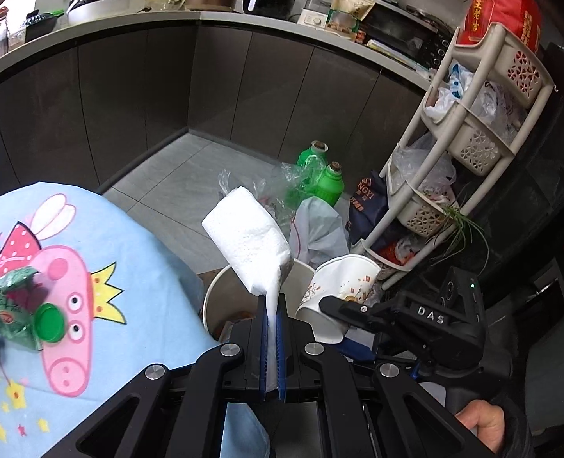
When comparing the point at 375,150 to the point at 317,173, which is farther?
the point at 375,150

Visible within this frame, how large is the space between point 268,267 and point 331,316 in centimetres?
8.7

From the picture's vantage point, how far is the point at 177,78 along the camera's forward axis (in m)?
0.980

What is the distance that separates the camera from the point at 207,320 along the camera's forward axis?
290 millimetres

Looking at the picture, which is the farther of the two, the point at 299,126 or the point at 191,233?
the point at 299,126

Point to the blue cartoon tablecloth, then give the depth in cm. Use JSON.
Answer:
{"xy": [121, 257], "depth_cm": 19.2}

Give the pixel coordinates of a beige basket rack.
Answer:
(468,140)

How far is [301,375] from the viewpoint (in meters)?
0.066

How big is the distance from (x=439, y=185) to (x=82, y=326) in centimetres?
90.7

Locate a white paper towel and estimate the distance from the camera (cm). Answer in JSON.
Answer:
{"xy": [248, 237], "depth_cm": 14.2}

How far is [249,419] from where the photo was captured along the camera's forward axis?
165 mm

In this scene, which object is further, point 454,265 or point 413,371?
point 454,265

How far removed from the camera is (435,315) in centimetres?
13.2

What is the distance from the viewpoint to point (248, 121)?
1.188 m

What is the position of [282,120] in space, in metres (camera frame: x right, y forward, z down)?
(0.006, 1.126, -0.547)

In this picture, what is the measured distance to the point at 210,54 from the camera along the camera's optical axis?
962 millimetres

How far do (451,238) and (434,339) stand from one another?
67.0cm

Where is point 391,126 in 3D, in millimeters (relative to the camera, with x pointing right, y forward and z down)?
(498, 943, -474)

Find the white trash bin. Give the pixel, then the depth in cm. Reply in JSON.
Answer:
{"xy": [214, 292], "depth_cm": 31.5}

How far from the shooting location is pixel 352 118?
0.993 meters

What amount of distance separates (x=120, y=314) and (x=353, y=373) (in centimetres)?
18.7

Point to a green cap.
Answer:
(50, 323)
